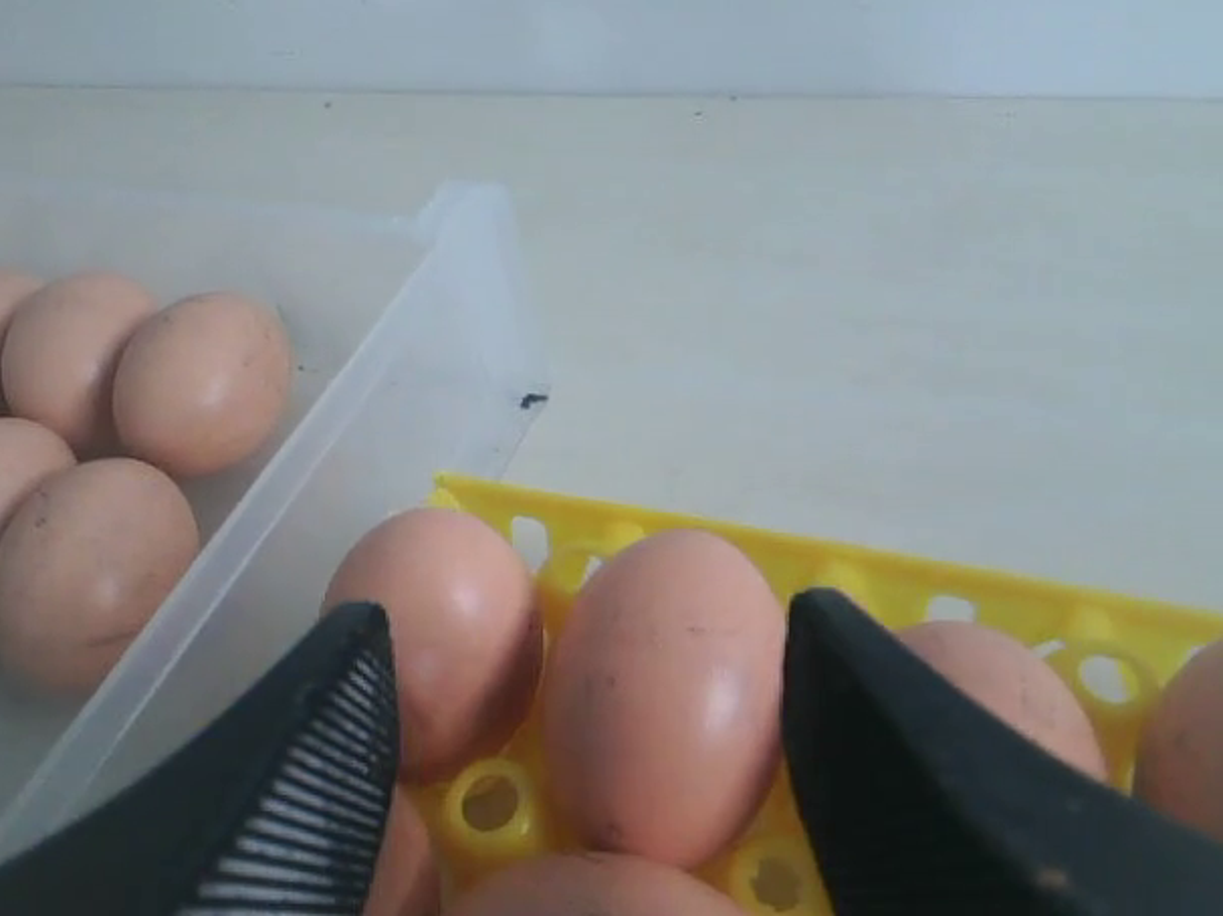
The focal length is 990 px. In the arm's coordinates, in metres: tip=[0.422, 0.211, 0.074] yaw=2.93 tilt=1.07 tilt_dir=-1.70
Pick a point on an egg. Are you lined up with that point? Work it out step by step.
Egg: at (453, 584)
Going straight down, the gripper lands at: (615, 788)
Offset right in the picture ≈ -0.027 m
Offset up in the picture ≈ 0.034 m
Picture right, in the arm's axes = (cos(yaw), sin(yaw)) = (cos(2.93), sin(2.93)) = (-0.978, 0.210)
Picture up, in the arm's axes = (-sin(yaw), cos(yaw)) = (-0.210, -0.978)
Move = offset right × picture right + offset up × picture up = -0.027 × (-0.978, 0.210) + 0.034 × (-0.210, -0.978) = (0.019, -0.039) m
Target = tip + move = (0.422, 0.211) + (0.019, -0.039) = (0.441, 0.172) m
Length of the move = √(0.019² + (-0.039)²) = 0.043 m
Lined up (within 0.02 m)? 0.043 ≥ 0.02, so no
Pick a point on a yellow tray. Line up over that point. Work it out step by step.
Yellow tray: at (1117, 644)
Going straight down, the gripper lands at: (615, 788)
Offset right in the picture ≈ 0.087 m
Offset up in the picture ≈ 0.029 m
Picture right, in the arm's axes = (cos(yaw), sin(yaw)) = (cos(2.93), sin(2.93)) = (-0.978, 0.210)
Picture up, in the arm's axes = (-sin(yaw), cos(yaw)) = (-0.210, -0.978)
Move = offset right × picture right + offset up × picture up = 0.087 × (-0.978, 0.210) + 0.029 × (-0.210, -0.978) = (-0.091, -0.010) m
Target = tip + move = (0.422, 0.211) + (-0.091, -0.010) = (0.331, 0.201) m
Length of the move = √((-0.091)² + (-0.010)²) = 0.092 m
Lined up to begin with (within 0.02 m)? 0.092 ≥ 0.02, so no
